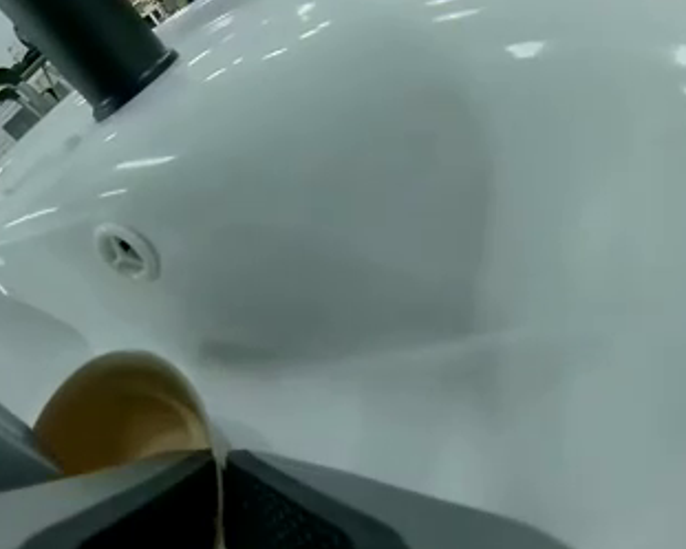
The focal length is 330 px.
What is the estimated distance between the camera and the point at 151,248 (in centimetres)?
10.4

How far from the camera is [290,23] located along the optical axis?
0.09 meters

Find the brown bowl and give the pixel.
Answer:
(118, 408)

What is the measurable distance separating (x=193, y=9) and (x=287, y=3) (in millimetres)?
65

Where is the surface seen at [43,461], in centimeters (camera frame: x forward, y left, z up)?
(6.4, 8.7, -6.0)

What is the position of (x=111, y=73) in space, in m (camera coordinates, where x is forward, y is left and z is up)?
(0.093, 0.080, 0.079)

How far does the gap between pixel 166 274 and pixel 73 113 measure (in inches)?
4.76

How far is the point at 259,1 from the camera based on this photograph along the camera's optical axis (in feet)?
0.32

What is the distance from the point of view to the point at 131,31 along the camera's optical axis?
0.09m

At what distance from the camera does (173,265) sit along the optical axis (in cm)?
11.3

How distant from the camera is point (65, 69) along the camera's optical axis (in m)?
0.09

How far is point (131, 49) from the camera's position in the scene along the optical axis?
0.310ft

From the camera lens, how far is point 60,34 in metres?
0.08
